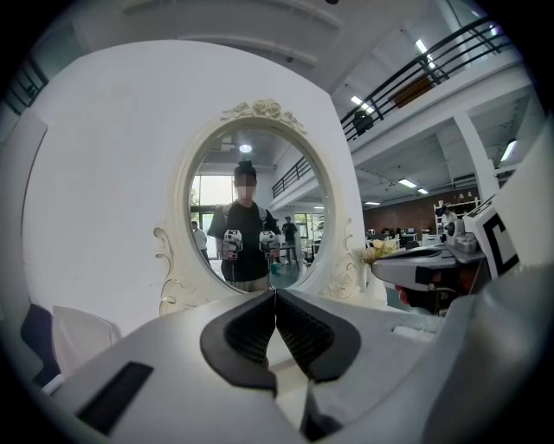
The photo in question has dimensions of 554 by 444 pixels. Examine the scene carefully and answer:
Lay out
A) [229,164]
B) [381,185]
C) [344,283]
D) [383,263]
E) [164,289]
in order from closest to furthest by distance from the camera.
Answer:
[383,263] → [164,289] → [229,164] → [344,283] → [381,185]

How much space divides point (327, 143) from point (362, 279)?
612 millimetres

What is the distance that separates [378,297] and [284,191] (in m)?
0.576

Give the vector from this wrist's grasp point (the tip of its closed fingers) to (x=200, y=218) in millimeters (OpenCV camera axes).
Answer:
(-205, -66, 202)

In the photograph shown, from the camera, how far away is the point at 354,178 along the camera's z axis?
0.573 m

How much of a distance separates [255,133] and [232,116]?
3.77 inches

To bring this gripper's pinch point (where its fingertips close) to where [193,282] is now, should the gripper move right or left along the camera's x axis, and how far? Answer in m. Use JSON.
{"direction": "left", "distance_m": 0.208}

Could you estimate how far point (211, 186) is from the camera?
33.2 centimetres

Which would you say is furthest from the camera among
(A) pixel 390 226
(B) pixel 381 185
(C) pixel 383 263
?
(A) pixel 390 226

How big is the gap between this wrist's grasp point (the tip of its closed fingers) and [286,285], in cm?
31.8

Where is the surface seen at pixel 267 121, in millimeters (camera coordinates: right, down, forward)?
(-33, -352, 389)

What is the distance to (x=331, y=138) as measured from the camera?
0.530 metres

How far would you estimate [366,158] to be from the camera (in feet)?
7.300

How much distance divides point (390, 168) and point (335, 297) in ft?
13.838

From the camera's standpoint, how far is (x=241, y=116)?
348mm

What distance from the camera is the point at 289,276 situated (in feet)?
1.305

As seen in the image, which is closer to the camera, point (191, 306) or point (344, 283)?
point (191, 306)

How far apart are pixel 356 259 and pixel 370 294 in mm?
172

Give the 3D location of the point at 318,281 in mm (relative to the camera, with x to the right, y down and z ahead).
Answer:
(137, 193, 398)

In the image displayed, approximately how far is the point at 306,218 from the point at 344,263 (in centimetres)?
22.2

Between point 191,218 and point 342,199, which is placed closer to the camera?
point 191,218

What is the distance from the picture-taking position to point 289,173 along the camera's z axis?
43.4 cm

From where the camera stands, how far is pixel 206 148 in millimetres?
321

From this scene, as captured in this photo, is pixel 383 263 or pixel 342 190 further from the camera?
pixel 342 190

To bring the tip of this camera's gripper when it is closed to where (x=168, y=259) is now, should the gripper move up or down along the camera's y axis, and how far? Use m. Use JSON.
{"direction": "down", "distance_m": 0.036}

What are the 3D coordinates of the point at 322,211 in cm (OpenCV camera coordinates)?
(16.7, -4.2, 45.9)

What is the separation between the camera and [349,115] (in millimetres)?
2545
